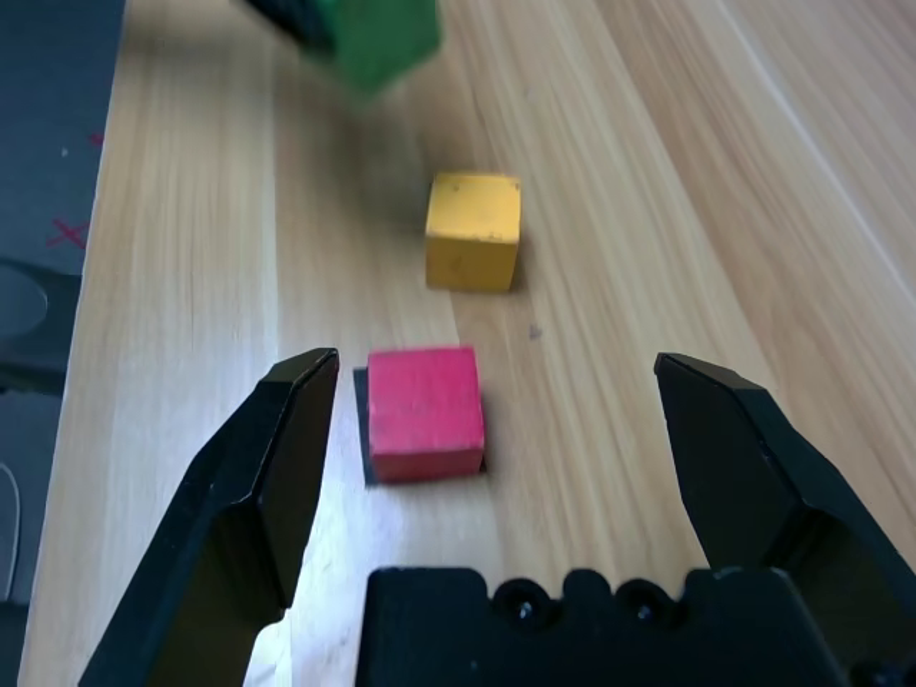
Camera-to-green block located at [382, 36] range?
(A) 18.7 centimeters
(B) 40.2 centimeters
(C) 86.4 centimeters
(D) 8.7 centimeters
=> (A) 18.7 centimeters
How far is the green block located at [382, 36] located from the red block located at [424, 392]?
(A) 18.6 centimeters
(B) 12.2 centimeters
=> (B) 12.2 centimeters
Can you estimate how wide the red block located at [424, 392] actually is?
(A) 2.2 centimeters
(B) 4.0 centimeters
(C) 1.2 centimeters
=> (B) 4.0 centimeters
